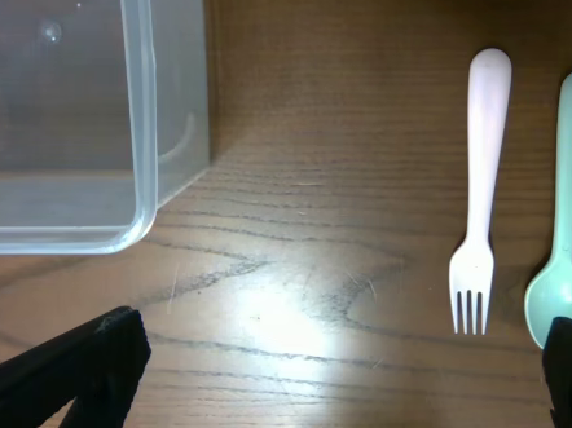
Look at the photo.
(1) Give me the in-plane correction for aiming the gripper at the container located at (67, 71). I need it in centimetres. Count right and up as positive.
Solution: (-15.4, 3.6)
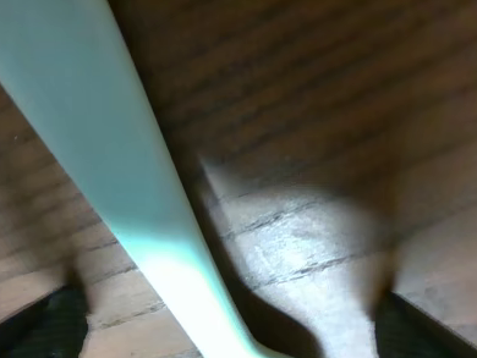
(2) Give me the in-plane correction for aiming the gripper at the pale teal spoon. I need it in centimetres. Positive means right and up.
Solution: (-2.7, 7.0)
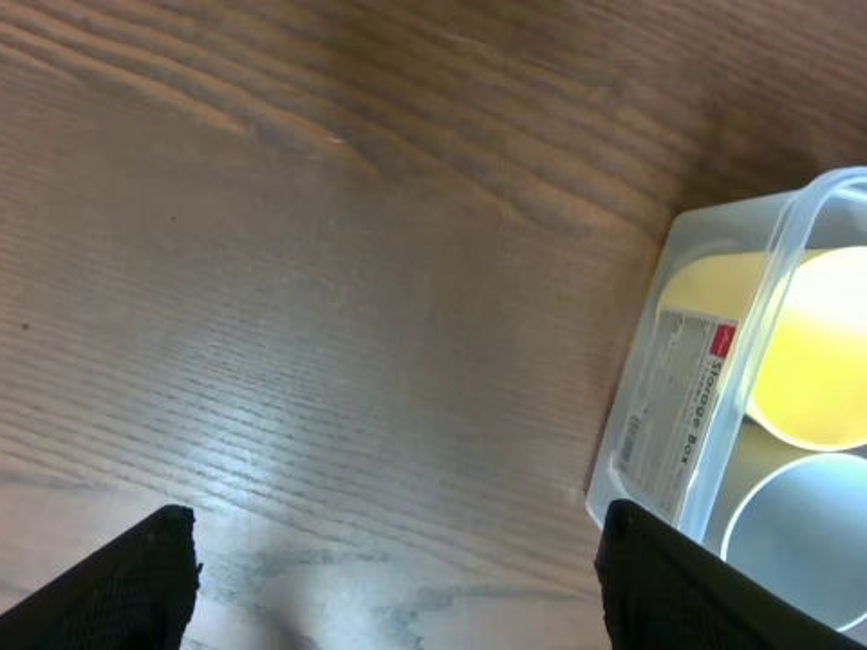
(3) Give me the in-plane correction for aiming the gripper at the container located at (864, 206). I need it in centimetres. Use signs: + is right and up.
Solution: (16.7, 2.1)
